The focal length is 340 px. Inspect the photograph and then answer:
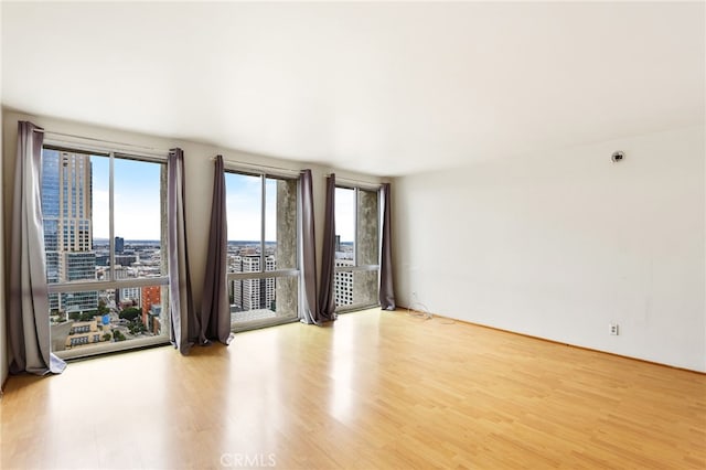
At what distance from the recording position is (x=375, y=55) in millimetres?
2195

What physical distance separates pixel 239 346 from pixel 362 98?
3.25 m

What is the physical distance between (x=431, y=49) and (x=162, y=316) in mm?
4196

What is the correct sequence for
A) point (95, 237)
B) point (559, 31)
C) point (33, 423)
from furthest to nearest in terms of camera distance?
point (95, 237) → point (33, 423) → point (559, 31)

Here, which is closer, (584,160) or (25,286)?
(25,286)

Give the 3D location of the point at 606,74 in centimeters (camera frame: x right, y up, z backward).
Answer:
(181, 115, -242)

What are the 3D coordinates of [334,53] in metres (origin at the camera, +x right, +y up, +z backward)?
(-0.12, 1.17, -2.17)

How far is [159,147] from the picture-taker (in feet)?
13.3

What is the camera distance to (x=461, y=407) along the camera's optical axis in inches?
108

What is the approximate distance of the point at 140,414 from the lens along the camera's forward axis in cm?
258

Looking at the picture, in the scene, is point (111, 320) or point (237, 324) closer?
point (111, 320)

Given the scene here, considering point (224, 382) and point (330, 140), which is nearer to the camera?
point (224, 382)

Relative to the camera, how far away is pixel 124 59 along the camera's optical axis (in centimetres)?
226

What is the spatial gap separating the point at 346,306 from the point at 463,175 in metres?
3.12

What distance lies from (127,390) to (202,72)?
2753 mm

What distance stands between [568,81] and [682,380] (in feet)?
10.5

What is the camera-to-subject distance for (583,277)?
432cm

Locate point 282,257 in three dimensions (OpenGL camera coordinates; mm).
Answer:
(-1134, -366, -5469)

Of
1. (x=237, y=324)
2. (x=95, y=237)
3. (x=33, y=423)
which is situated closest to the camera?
(x=33, y=423)

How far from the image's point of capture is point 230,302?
4.65m

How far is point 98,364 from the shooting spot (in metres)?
3.56

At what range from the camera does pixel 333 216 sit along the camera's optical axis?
5.66m

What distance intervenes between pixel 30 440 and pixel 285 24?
10.2 feet
